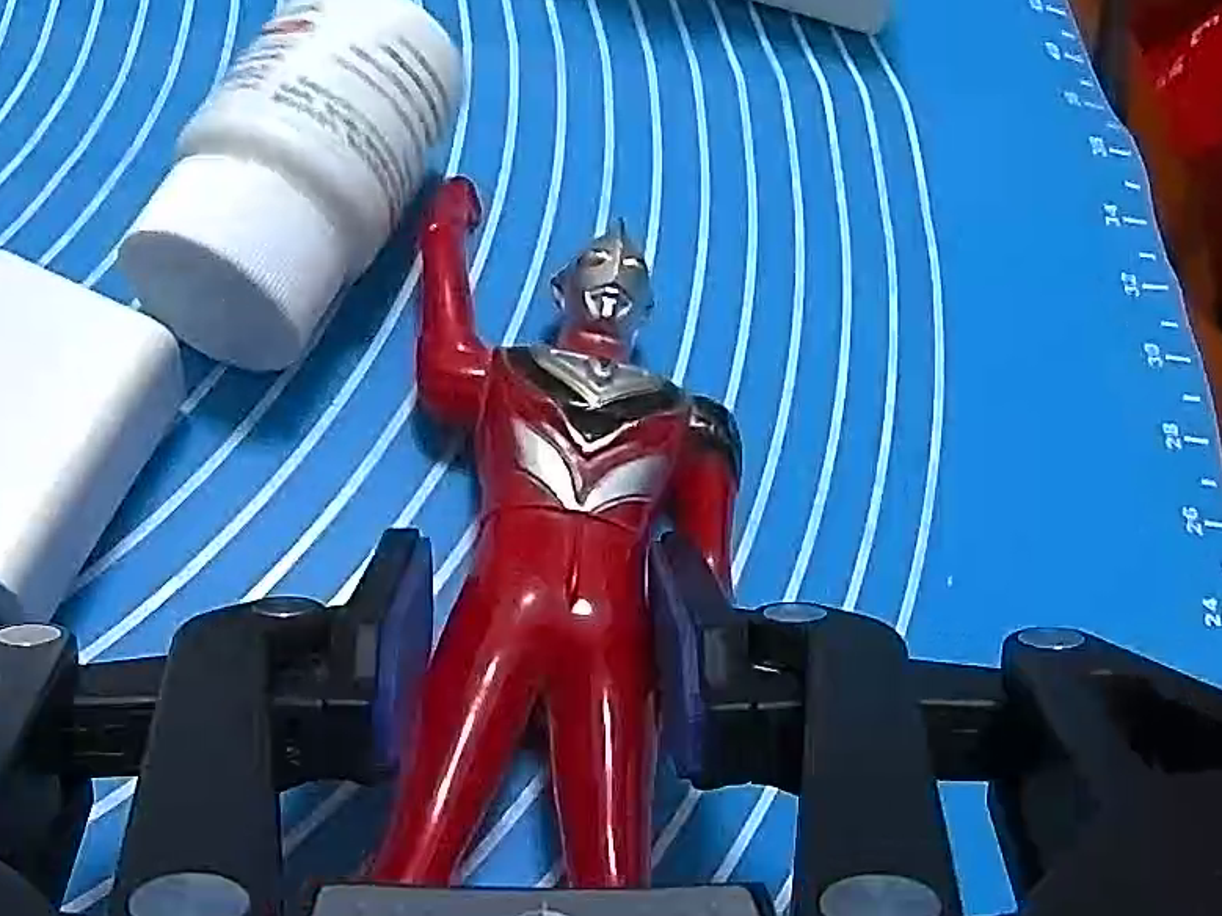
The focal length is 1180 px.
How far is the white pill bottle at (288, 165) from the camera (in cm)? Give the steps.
Real span ≈ 3.4 cm
Endpoints: (203, 105), (388, 235)
Span in the image = √((388 − 203)² + (235 − 105)²) = 226 px
Distance = focal length × real span ÷ span in the image = 1180 × 3.4 ÷ 226 = 17.8 cm
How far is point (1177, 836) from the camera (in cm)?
5.8
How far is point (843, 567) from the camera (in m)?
0.184
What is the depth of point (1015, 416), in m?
0.209
